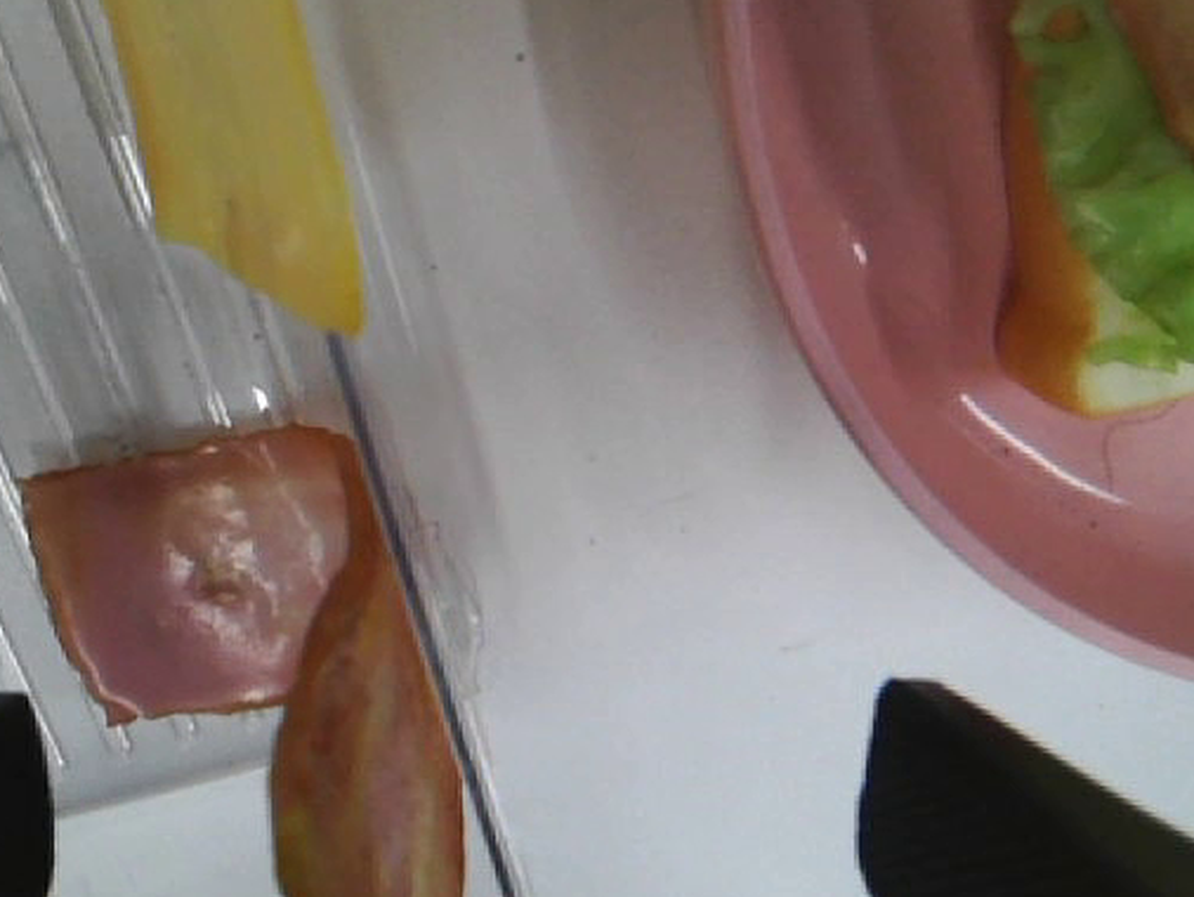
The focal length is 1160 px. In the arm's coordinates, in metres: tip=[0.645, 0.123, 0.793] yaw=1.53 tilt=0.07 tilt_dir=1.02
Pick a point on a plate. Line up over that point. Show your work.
Plate: at (860, 53)
Spot straight below the gripper: (424, 513)
Gap right in the picture ≈ 0.054 m
Gap up in the picture ≈ 0.067 m
Picture right, in the arm's axes = (cos(yaw), sin(yaw)) = (cos(1.53), sin(1.53)) = (0.041, 0.999)
Picture up, in the arm's axes = (-sin(yaw), cos(yaw)) = (-0.999, 0.041)
Move = gap right × picture right + gap up × picture up = 0.054 × (0.041, 0.999) + 0.067 × (-0.999, 0.041) = (-0.065, 0.057) m
Target = tip + move = (0.645, 0.123) + (-0.065, 0.057) = (0.580, 0.180) m
Distance to move = √((-0.065)² + 0.057²) = 0.086 m
Lined up before the move (within 0.02 m)? 0.086 ≥ 0.02, so no
